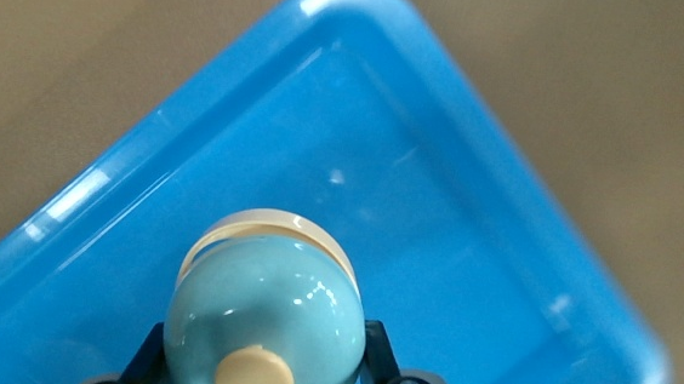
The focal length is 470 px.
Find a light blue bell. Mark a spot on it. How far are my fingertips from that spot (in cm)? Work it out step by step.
Where the fingertips would meet: at (267, 342), depth ~ 16.4 cm
Light blue bell: at (272, 303), depth ~ 11.6 cm
Ahead = object depth - fingertip depth = 11.6 - 16.4 = -4.8 cm
Right of the fingertips ~ 0.4 cm
Down from the fingertips ~ -2.7 cm
Total distance = sqrt(ahead**2 + right**2 + down**2) = sqrt((-4.8)**2 + 0.4**2 + (-2.7)**2) = 5.5 cm
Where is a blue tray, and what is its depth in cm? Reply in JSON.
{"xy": [490, 242], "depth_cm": 23.1}
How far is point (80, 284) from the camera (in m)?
0.22
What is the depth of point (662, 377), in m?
0.22
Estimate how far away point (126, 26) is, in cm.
20.7
